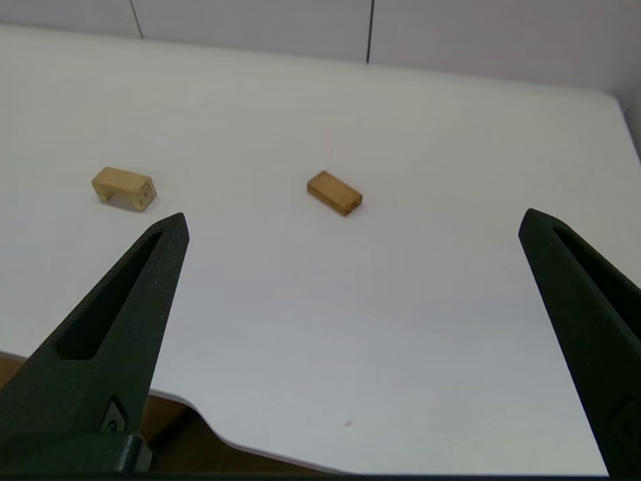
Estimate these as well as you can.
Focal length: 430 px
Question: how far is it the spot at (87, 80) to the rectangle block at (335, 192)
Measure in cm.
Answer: 47.1 cm

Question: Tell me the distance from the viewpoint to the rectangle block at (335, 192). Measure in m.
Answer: 0.481 m

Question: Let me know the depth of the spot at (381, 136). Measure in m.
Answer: 0.571 m

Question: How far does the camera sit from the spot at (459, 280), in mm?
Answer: 425 mm

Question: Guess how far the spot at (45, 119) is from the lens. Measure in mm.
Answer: 602 mm

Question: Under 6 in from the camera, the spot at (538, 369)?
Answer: No

